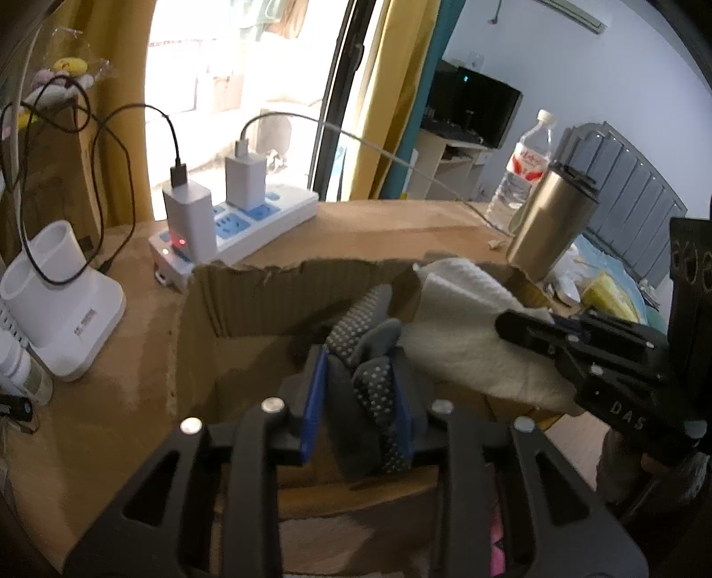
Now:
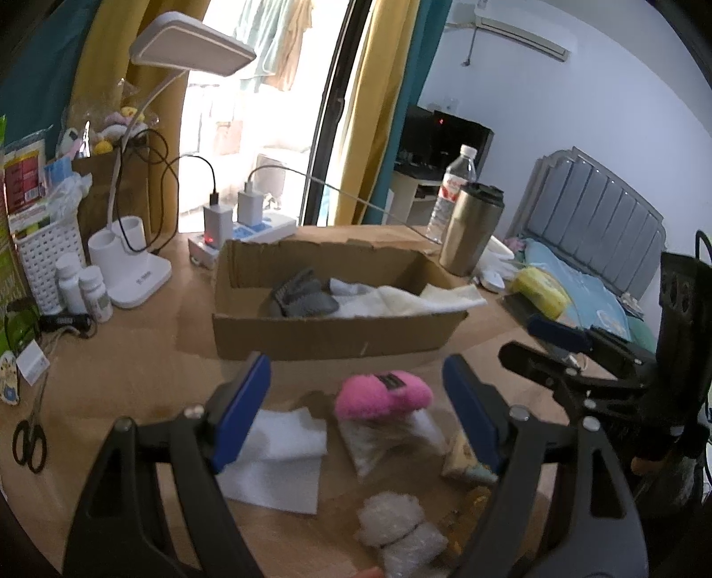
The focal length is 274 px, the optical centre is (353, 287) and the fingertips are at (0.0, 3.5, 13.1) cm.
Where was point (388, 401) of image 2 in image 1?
out of view
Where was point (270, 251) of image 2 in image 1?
[282, 280]
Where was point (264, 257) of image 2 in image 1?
[270, 290]
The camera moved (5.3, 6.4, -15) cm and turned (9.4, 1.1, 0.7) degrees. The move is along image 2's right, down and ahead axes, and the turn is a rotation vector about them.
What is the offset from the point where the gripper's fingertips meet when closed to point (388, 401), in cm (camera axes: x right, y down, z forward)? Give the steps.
Same point in image 1: out of view, so can't triangulate
Depth ≈ 17.8 cm
Right of the camera ≈ 2.4 cm
Down from the camera ≈ 8.0 cm
Offset = (right, down, depth) − fingertips = (2.4, 8.0, 17.8) − (0.0, 3.5, 13.1) = (2.4, 4.5, 4.7) cm
If I closed now, would that point be between the fingertips? no
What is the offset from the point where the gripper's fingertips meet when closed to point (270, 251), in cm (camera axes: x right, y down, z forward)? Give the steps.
Same point in image 1: (282, 280)
Lens distortion: small
Corrected for the turn = (282, 280) rotated by (-9.4, -1.1, -0.7) degrees = (276, 326)
Disparity in y = 326 − 251 = 75 px
Pixels from centre = 326 − 287 = 39 px
Depth = (focal length × move down − pixels from centre × move ahead) / disparity = (274 × 6.4 − 39 × (-15)) / 75 = (1753.6 − (-585)) / 75 = 2338.6 / 75 = 31.2 cm
Right of the camera ≈ -9.9 cm
Down from the camera ≈ -4.2 cm
Offset = (right, down, depth) − fingertips = (-9.9, -4.2, 31.2) − (0.0, 3.5, 13.1) = (-9.9, -7.7, 18.1) cm
If I closed now, would that point be between the fingertips? no
